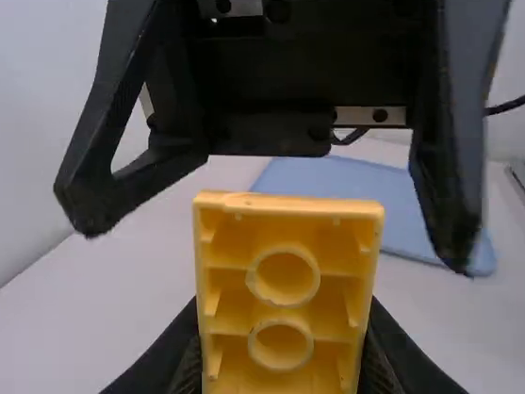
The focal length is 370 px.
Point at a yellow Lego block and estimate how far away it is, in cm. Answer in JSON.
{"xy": [286, 264], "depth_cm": 7.1}
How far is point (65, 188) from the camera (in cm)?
7.6
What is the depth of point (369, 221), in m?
0.066
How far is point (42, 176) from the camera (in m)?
0.461
